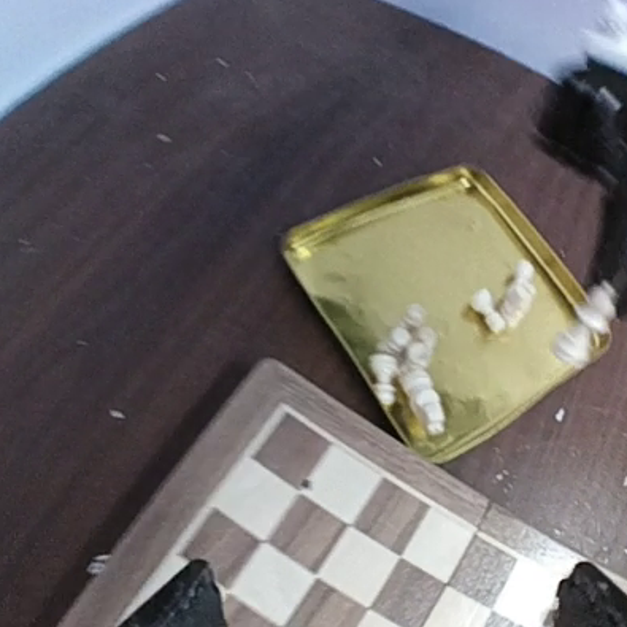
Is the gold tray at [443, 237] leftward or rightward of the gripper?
right
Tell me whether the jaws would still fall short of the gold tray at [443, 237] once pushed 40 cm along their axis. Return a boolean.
False
